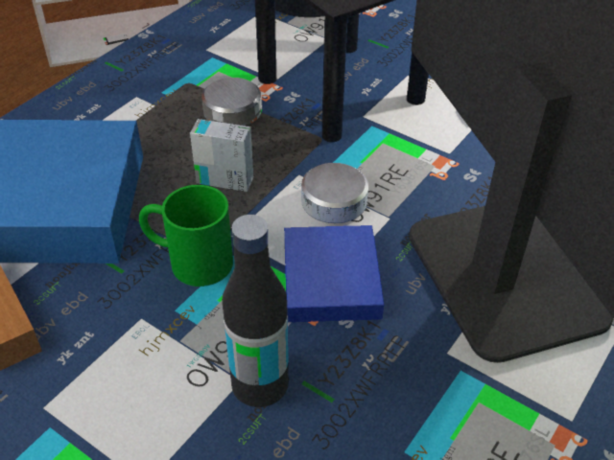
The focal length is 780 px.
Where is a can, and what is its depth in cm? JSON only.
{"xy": [334, 193], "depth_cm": 97.2}
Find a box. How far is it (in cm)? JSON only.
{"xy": [223, 154], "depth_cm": 98.6}
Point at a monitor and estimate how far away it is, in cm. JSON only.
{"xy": [530, 171], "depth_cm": 75.9}
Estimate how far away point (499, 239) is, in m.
0.848
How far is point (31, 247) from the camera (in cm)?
91.3
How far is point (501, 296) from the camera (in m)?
0.889
